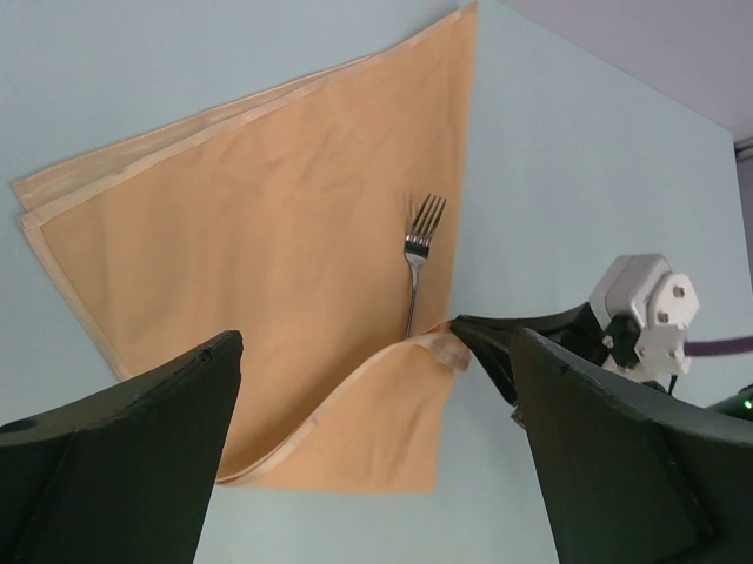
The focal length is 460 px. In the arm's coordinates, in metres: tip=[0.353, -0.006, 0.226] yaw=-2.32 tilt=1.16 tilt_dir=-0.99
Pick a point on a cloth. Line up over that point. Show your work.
Cloth: at (254, 216)
Where the gripper would land: (241, 365)
Gap right in the image ≈ 0.003 m
Gap up in the image ≈ 0.109 m
Image right, in the arm's axes = (cos(yaw), sin(yaw)) = (cos(-2.32), sin(-2.32)) = (-0.681, -0.732)
Image up, in the arm's axes = (-sin(yaw), cos(yaw)) = (0.732, -0.681)
Move = gap right × image right + gap up × image up = 0.003 × (-0.681, -0.732) + 0.109 × (0.732, -0.681) = (0.078, -0.076) m
Goal = tip + move = (0.353, -0.006) + (0.078, -0.076) = (0.431, -0.082) m
Distance to move = √(0.078² + (-0.076)²) = 0.109 m
Lined up before the move (within 0.02 m)? 0.109 ≥ 0.02, so no
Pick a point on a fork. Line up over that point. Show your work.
Fork: at (421, 232)
Where the gripper would land: (241, 365)
Gap right in the image ≈ 0.152 m
Gap up in the image ≈ 0.121 m
Image right, in the arm's axes = (cos(yaw), sin(yaw)) = (cos(-2.32), sin(-2.32)) = (-0.681, -0.732)
Image up, in the arm's axes = (-sin(yaw), cos(yaw)) = (0.732, -0.681)
Move = gap right × image right + gap up × image up = 0.152 × (-0.681, -0.732) + 0.121 × (0.732, -0.681) = (-0.015, -0.194) m
Goal = tip + move = (0.353, -0.006) + (-0.015, -0.194) = (0.338, -0.200) m
Distance to move = √((-0.015)² + (-0.194)²) = 0.195 m
Lined up before the move (within 0.02 m)? 0.195 ≥ 0.02, so no
